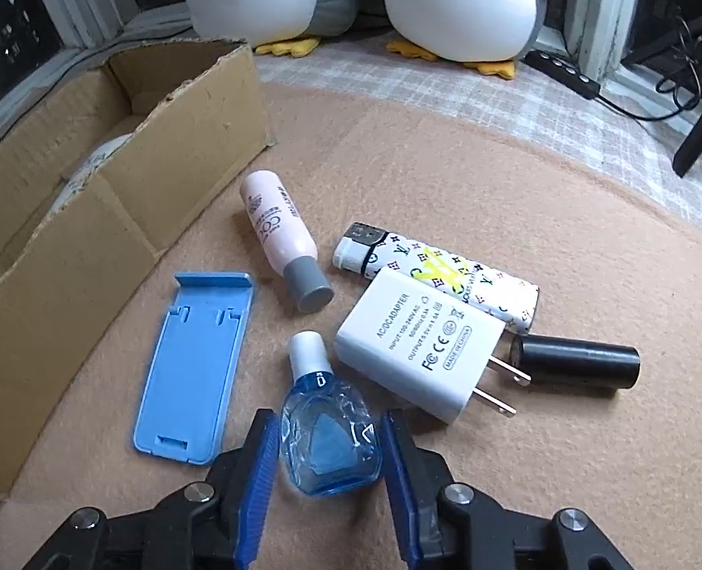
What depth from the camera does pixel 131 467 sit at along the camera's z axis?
0.392 feet

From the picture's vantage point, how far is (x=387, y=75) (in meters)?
0.26

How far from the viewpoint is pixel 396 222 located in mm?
172

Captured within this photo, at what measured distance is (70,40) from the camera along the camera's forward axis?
0.45 metres

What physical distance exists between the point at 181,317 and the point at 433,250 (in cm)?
10.6

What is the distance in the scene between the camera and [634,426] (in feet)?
0.37

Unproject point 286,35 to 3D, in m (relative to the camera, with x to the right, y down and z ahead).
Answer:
(-0.052, -0.221, 0.285)

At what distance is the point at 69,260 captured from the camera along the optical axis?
0.12 m

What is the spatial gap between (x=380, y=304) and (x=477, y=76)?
0.23 meters

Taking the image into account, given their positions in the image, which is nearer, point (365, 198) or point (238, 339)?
point (238, 339)

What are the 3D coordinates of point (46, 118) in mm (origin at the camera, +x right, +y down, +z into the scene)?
(-218, -130, 198)

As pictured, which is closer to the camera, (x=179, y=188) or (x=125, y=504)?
(x=125, y=504)

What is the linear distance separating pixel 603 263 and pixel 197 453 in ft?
0.63

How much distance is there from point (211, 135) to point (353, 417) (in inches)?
5.44

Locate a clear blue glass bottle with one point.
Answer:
(326,436)

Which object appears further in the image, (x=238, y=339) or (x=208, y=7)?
(x=208, y=7)

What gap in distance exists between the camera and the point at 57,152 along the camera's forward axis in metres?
0.22

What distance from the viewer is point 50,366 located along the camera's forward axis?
0.12 m
